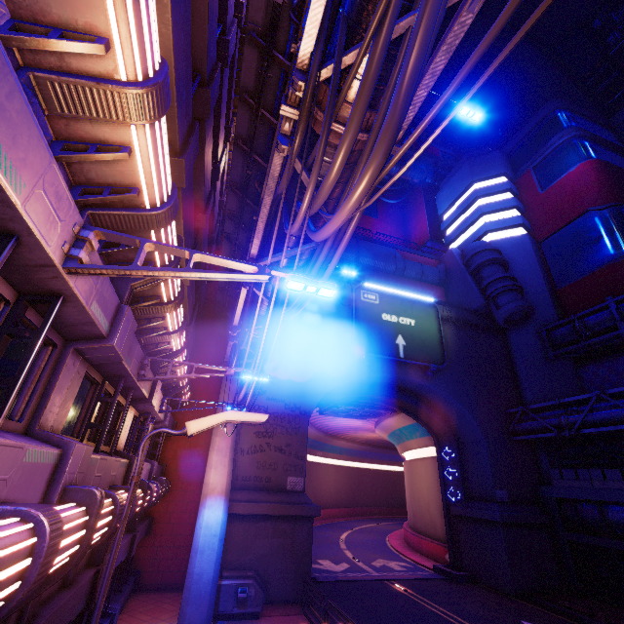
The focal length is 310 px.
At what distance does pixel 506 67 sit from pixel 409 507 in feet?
221

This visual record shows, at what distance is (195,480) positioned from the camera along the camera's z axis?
1762cm

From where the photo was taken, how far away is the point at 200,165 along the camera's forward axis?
11.0 meters

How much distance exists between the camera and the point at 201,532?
12.0 metres

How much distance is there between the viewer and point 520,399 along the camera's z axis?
984 inches

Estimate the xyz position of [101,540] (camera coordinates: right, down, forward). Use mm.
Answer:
(-3593, 3910, 5336)

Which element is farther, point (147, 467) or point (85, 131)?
point (147, 467)

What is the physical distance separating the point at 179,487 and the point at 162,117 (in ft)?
62.1

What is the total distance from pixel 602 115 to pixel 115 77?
2534 inches

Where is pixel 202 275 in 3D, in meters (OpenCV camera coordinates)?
(-1.40, -0.47, 3.98)

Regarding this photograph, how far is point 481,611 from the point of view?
15.6m

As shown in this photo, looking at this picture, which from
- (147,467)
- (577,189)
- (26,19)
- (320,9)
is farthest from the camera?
(577,189)

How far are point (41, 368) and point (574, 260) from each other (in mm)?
34839

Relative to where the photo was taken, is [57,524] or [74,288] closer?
[57,524]

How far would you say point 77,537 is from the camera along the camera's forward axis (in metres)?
3.92

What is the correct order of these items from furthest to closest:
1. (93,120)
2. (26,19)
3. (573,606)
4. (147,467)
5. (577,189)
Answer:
(577,189)
(573,606)
(147,467)
(93,120)
(26,19)

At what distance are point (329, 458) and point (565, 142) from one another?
169ft

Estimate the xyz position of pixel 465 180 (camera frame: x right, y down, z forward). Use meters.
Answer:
(18.29, -15.62, 37.16)

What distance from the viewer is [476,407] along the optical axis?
2334cm

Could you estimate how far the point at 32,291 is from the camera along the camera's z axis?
3.63 metres

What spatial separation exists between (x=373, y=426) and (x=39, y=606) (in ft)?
123

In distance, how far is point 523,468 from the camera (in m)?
22.3

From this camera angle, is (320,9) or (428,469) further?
(428,469)
